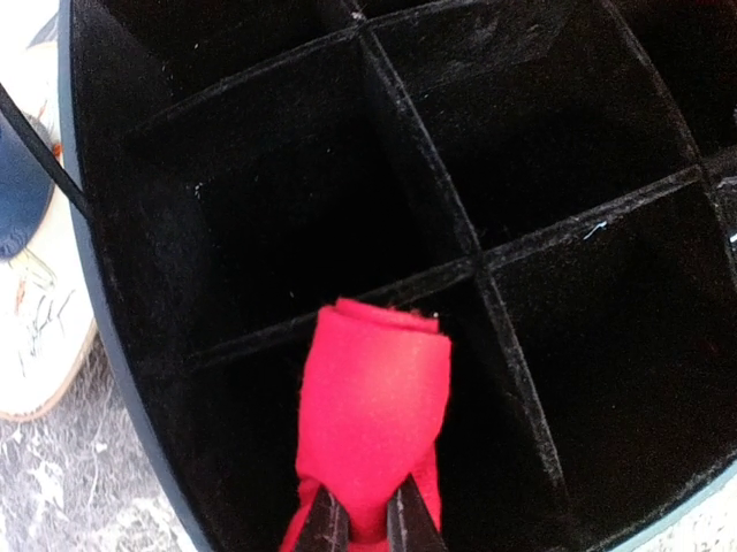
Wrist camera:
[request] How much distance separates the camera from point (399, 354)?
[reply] 7.6 centimeters.
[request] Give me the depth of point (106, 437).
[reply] 15.8 centimeters.
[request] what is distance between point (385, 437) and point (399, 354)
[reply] 1.7 centimeters.
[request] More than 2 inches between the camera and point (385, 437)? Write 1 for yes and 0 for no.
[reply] 1
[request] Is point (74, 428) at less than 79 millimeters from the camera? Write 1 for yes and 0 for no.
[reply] 0
